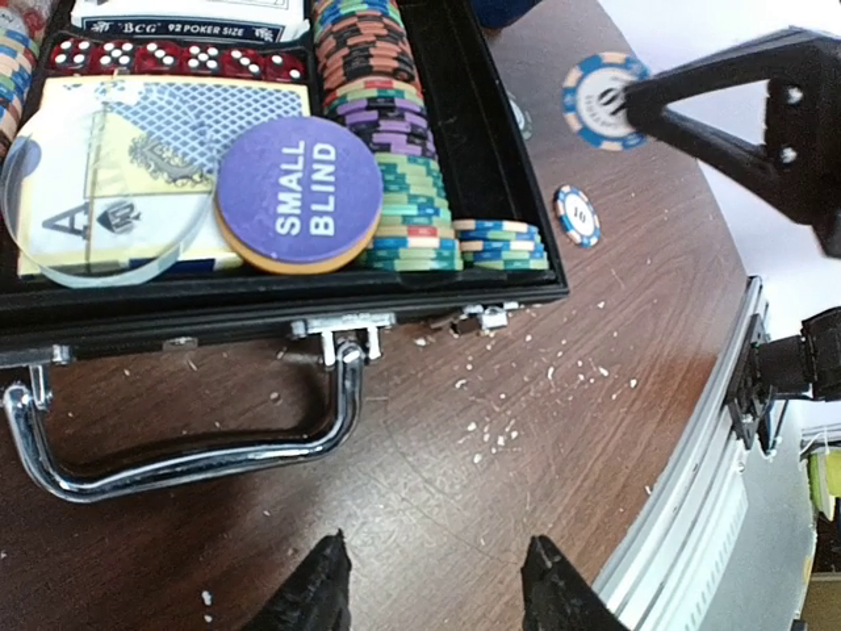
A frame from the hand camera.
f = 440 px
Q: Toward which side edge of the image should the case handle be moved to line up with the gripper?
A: Right.
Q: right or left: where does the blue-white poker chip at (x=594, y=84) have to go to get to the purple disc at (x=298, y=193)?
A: Left.
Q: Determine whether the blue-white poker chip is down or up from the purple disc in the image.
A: Up.
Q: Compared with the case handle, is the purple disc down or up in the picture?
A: Up.
